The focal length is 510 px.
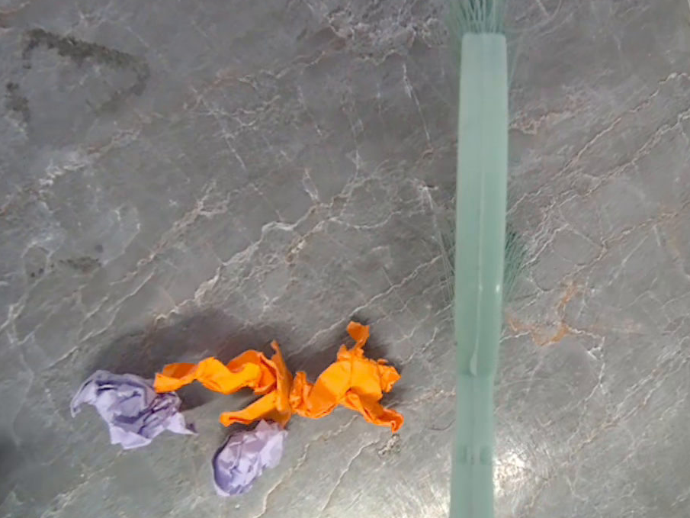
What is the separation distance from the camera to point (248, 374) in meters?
0.211

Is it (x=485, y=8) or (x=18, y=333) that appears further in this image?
(x=18, y=333)

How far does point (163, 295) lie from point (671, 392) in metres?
0.226

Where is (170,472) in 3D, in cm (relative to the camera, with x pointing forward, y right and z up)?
(23.0, -7.0, -8.5)

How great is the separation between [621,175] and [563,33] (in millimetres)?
60

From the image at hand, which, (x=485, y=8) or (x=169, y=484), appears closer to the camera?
(x=485, y=8)

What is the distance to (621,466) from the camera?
0.703ft

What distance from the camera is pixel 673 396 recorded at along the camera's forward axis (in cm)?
21.1

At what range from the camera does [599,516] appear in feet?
0.709

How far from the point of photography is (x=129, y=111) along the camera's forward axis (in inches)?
8.78

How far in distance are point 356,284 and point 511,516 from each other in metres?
0.124

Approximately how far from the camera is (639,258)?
209mm

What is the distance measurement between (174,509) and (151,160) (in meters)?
0.134

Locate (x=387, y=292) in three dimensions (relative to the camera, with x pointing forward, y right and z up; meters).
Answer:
(0.219, 0.020, -0.014)

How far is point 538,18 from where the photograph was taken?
0.208 m

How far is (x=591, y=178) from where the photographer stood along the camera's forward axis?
0.209 metres

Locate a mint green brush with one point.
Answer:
(481, 277)
